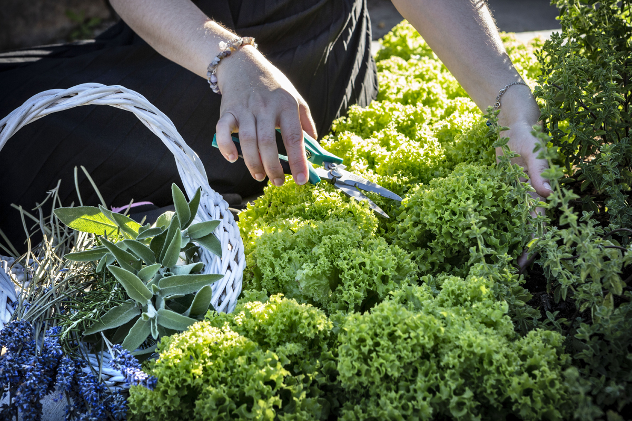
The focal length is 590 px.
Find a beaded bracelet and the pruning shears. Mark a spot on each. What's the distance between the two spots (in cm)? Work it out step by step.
Beaded bracelet: at (225, 53), depth ≈ 55.0 cm
Pruning shears: at (332, 173), depth ≈ 57.8 cm
Difference across the image ≈ 14.9 cm
Depth difference = 57.8 - 55.0 = 2.8 cm
Straight-line distance = sqrt(difference across the image^2 + depth difference^2) = sqrt(14.9^2 + 2.8^2) = 15.2 cm
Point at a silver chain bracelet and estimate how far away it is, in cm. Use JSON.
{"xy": [500, 95], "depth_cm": 56.9}
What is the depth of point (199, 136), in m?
0.728
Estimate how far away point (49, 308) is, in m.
0.475
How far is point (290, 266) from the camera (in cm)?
49.1
